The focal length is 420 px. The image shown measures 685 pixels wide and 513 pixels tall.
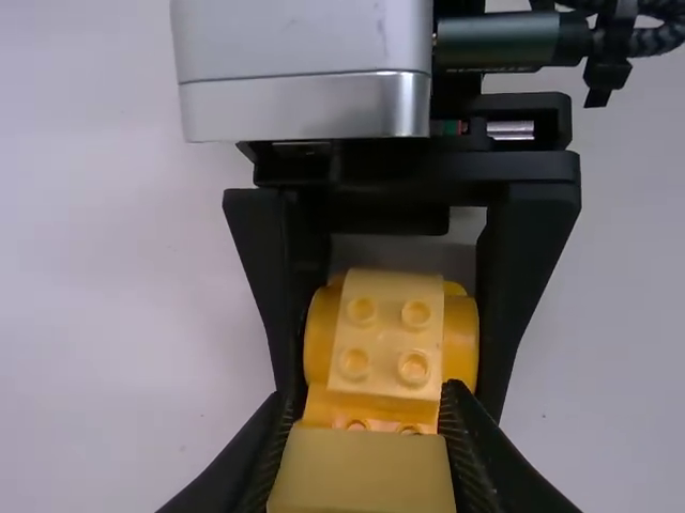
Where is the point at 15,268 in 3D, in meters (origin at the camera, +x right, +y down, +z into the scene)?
(-0.161, 0.004, 0.198)

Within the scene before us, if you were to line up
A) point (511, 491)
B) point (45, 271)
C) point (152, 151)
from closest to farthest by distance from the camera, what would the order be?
point (511, 491) → point (45, 271) → point (152, 151)

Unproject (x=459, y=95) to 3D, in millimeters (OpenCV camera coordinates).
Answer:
(31, -48, 120)

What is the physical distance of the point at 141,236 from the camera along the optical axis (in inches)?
7.95

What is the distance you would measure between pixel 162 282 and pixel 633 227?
0.211 meters

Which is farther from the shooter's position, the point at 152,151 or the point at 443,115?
the point at 152,151

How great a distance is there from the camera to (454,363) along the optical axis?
0.406 feet

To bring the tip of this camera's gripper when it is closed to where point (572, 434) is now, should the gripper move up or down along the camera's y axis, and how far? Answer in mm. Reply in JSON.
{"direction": "down", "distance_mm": 25}

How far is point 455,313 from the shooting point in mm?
130

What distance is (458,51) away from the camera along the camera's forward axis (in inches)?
3.43

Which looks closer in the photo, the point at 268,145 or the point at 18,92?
the point at 268,145

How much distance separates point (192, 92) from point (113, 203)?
17.6 centimetres

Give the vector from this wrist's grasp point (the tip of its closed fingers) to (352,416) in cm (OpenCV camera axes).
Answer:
(0.0, 1.1, 2.7)

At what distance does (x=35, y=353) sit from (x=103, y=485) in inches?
2.65

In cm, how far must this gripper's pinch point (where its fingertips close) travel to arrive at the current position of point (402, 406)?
2.6

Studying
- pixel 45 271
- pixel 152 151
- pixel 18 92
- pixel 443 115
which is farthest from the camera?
pixel 18 92

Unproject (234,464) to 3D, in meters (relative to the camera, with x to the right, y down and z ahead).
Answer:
(-0.017, 0.030, 0.060)

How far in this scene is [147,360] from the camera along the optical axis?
0.553ft

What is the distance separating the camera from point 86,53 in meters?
0.293

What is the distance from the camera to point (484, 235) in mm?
154

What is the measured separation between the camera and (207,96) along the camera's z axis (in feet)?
0.224

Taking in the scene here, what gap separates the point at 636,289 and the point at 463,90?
11.2cm

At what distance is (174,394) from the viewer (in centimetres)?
16.0

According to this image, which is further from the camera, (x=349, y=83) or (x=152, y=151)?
(x=152, y=151)

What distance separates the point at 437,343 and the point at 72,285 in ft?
0.554

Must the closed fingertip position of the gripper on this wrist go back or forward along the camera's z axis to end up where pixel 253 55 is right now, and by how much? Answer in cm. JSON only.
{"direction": "back", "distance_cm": 3.0}
